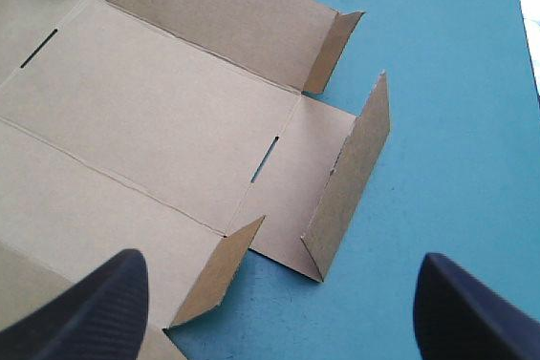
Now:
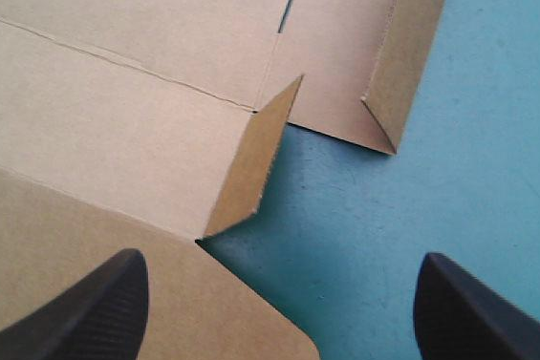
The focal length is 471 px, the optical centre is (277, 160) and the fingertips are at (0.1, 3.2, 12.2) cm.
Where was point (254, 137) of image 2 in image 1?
[222, 254]
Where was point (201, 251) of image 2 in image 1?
[165, 338]
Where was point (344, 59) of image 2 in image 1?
[294, 208]
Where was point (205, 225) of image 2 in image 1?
[173, 318]
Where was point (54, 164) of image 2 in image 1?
[64, 256]
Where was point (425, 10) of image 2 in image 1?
[353, 185]
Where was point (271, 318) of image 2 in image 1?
out of view
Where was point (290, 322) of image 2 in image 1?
out of view
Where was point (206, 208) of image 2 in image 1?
[176, 304]
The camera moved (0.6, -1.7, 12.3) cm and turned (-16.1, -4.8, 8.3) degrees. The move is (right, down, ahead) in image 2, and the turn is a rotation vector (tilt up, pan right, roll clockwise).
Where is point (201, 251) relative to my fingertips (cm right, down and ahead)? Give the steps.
Same point in image 1: (165, 338)
Lens distortion: small
With the camera's turn undone = (165, 338) rotated by (16.1, 4.8, -8.3) degrees = (227, 207)
Parallax in y = 207 - 251 = -44 px
Pixels from centre = 207 - 160 = 47 px
Depth = (focal length * move down - pixels from centre * move ahead) / parallax = (471 * (-1.7) - 47 * 12.3) / (-44) = (-800.7 - 578.1) / (-44) = -1378.8 / (-44) = 31.3 cm
Right of the camera = (x - centre x) * depth / focal length = (201 - 277) * 31.3 / 471 = -5.1 cm
Down from the camera = (y - centre y) * depth / focal length = (251 - 160) * 31.3 / 471 = 6.0 cm
Offset = (right, down, depth) - fingertips = (-5.1, 6.0, 31.3) - (0.1, 3.2, 12.2) = (-5.2, 2.8, 19.1) cm
Between the fingers? no
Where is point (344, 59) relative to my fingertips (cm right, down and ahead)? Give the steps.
Same point in image 1: (294, 208)
Lens distortion: small, but the shift is too small to rely on once the turn is undone
Estimated depth ≈ 34.3 cm
Right of the camera = (x - centre x) * depth / focal length = (344 - 277) * 34.3 / 471 = 4.9 cm
Down from the camera = (y - centre y) * depth / focal length = (59 - 160) * 34.3 / 471 = -7.4 cm
Offset = (right, down, depth) - fingertips = (4.9, -7.4, 34.3) - (0.1, 3.2, 12.2) = (4.8, -10.6, 22.1) cm
Between the fingers? no
